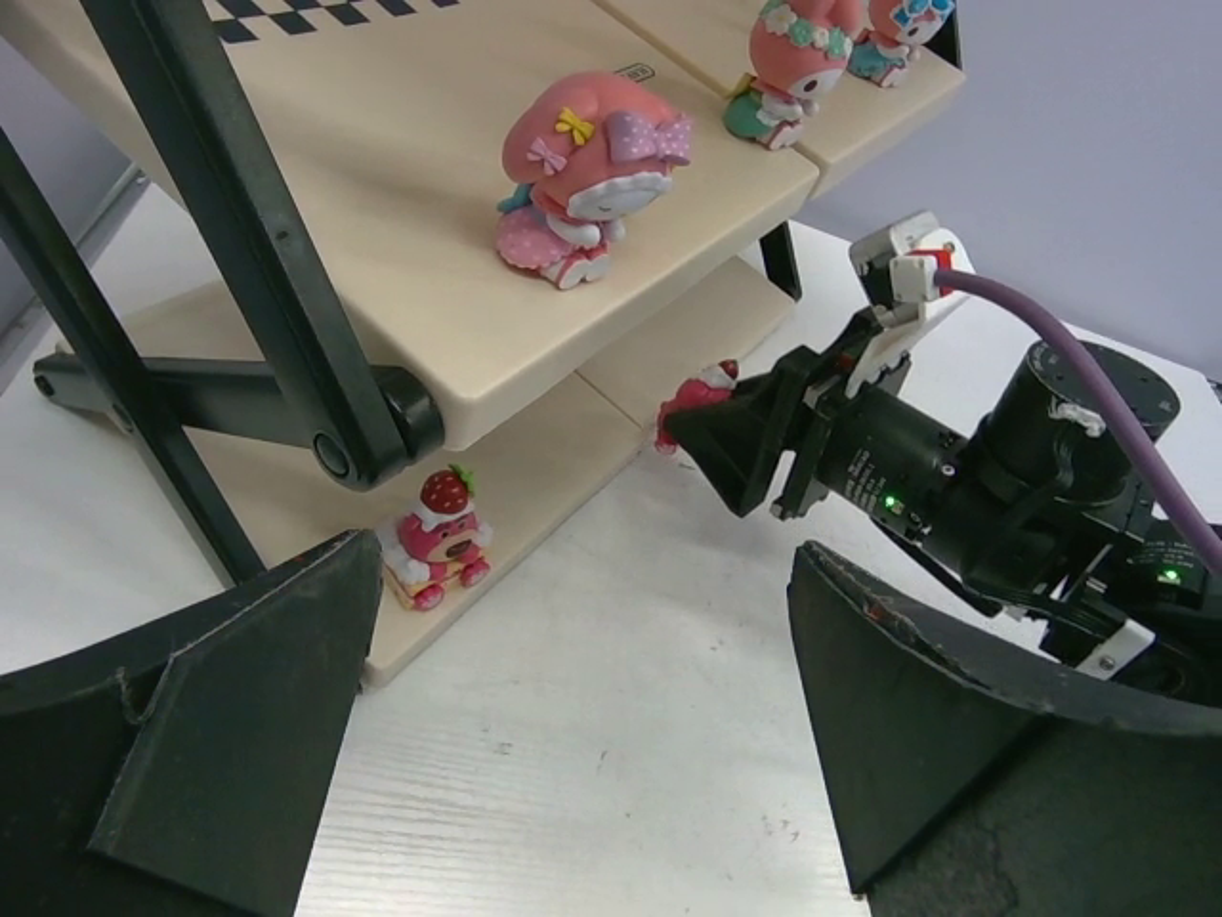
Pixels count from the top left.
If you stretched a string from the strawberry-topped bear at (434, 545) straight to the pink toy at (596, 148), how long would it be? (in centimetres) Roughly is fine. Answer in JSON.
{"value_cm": 21}

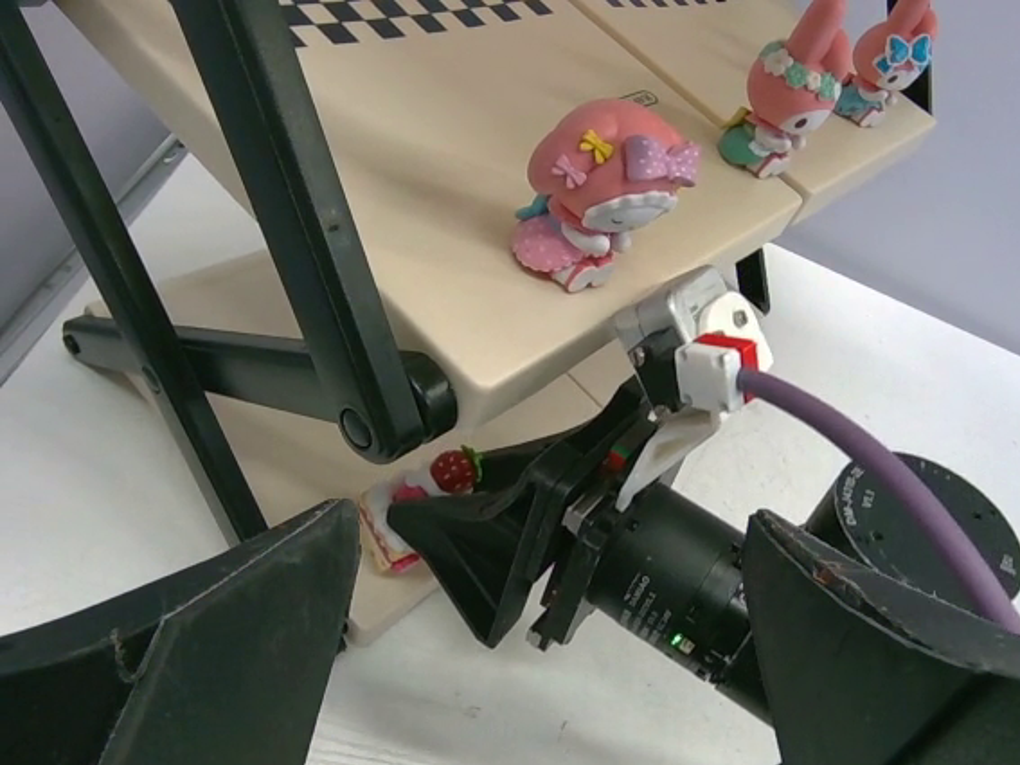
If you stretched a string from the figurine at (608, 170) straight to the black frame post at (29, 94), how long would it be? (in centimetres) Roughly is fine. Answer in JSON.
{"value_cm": 20}

